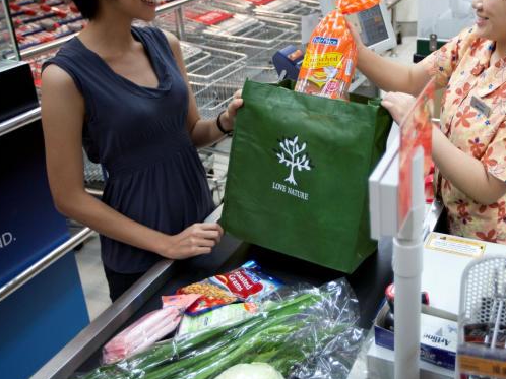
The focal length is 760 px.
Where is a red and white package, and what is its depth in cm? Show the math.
Pixel: (141, 334)
Opposite edges: (102, 359), (180, 311)
Size in pixels = sqrt((180 - 102)^2 + (359 - 311)^2) = 92 px
Actual size: about 17.1 cm
Distance = focal length * actual size / size in pixels = 760 * 17.1 / 92 = 141.3 cm
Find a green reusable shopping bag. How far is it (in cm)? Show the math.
Pixel: (304, 174)
Opposite edges: (290, 82), (316, 263)
Size in pixels = sqrt((316 - 290)^2 + (263 - 82)^2) = 183 px
Actual size: about 36.3 cm
Distance = focal length * actual size / size in pixels = 760 * 36.3 / 183 = 150.8 cm
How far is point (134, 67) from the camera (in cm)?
173.5
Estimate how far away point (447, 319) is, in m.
1.361
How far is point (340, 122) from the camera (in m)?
1.450
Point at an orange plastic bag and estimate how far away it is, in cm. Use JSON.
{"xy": [334, 46], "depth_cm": 171.3}
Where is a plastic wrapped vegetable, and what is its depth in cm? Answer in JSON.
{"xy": [255, 338], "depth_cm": 137.7}
